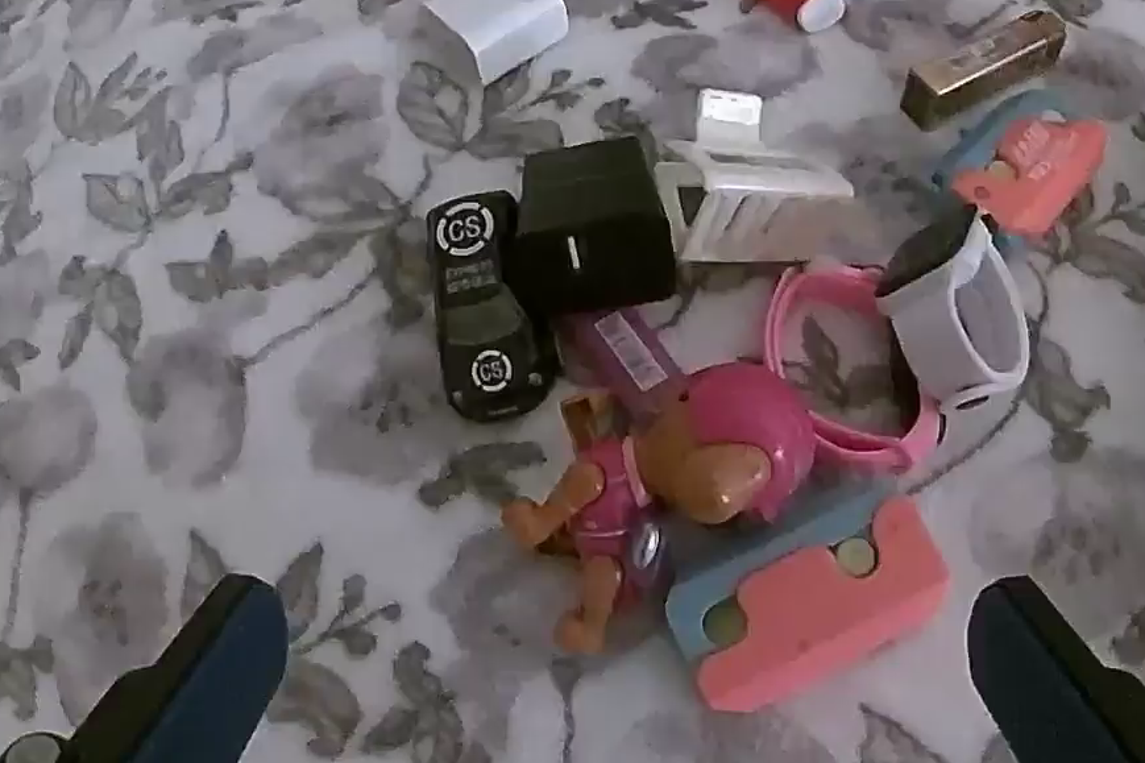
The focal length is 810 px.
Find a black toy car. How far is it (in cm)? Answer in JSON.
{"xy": [497, 357], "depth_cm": 23.0}
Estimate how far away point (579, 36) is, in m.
0.306
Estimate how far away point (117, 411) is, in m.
0.250
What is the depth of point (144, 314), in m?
0.267
